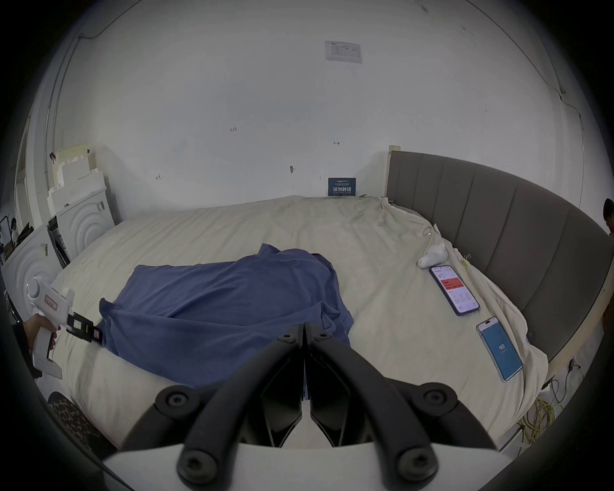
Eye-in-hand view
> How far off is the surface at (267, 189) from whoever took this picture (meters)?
1.080 metres
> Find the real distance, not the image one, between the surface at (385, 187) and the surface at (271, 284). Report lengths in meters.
1.036 metres
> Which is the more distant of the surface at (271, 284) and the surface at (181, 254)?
The surface at (181, 254)
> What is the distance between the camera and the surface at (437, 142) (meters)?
0.928 metres
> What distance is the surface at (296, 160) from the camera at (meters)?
1.004 metres
